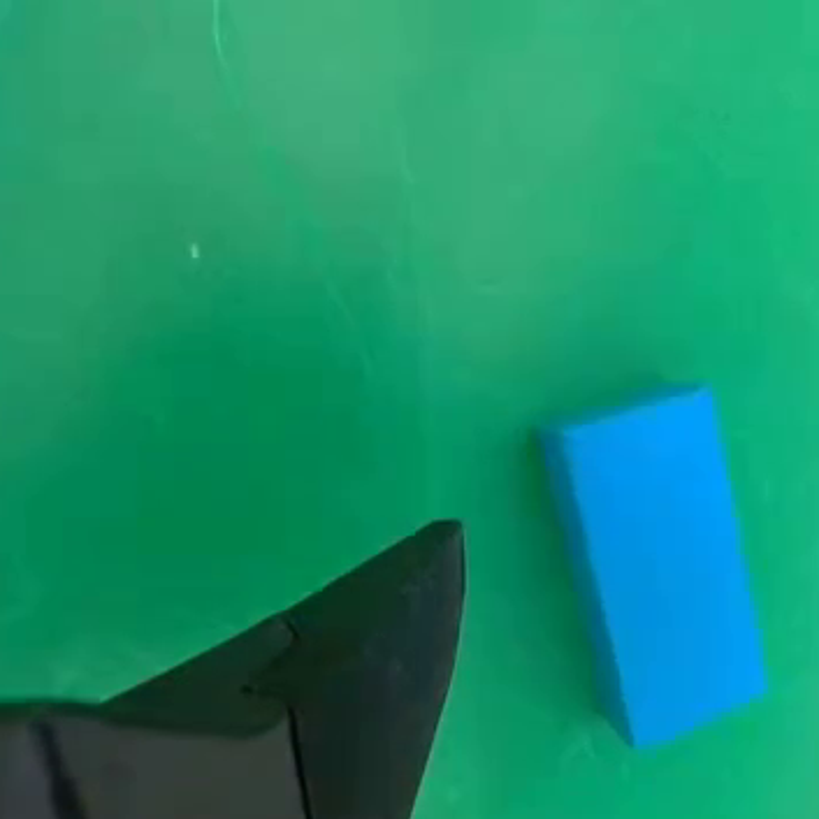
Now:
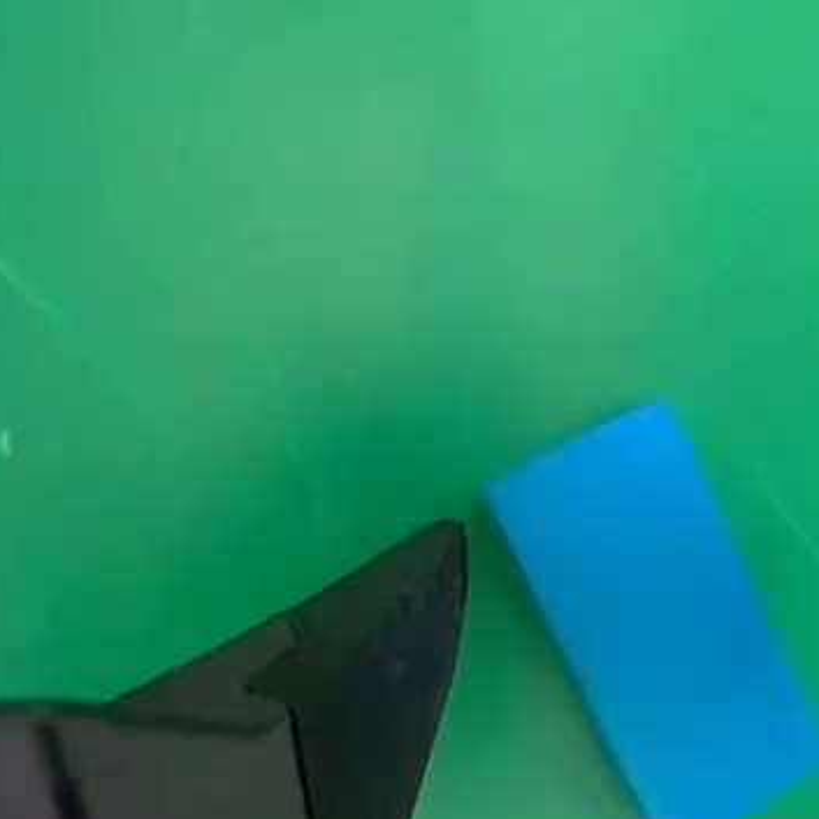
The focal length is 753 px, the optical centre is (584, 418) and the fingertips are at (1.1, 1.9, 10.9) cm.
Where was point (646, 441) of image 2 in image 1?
[686, 420]
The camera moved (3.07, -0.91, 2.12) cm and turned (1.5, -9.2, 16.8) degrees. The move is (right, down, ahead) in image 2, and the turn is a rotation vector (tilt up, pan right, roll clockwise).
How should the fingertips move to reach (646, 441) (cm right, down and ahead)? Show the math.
Same point in image 1: (686, 420)
Lens distortion: small
With the camera's turn undone = (686, 420) rotated by (-1.5, 9.2, -16.8) degrees = (810, 391)
Disparity in x = 810 - 646 = 164 px
Pixels from centre = 810 - 584 = 226 px
Depth = (focal length · move right - pixels from centre · move ahead) / disparity = (753 · 3.07 - 226 · 2.12) / 164 = (2311.71 - 479.12) / 164 = 1832.59 / 164 = 11.2 cm
Right of the camera = (x - centre x) · depth / focal length = (646 - 584) · 11.2 / 753 = 0.9 cm
Down from the camera = (y - centre y) · depth / focal length = (441 - 418) · 11.2 / 753 = 0.3 cm
Offset = (right, down, depth) - fingertips = (0.9, 0.3, 11.2) - (1.1, 1.9, 10.9) = (-0.2, -1.6, 0.3) cm
Between the fingers? maybe
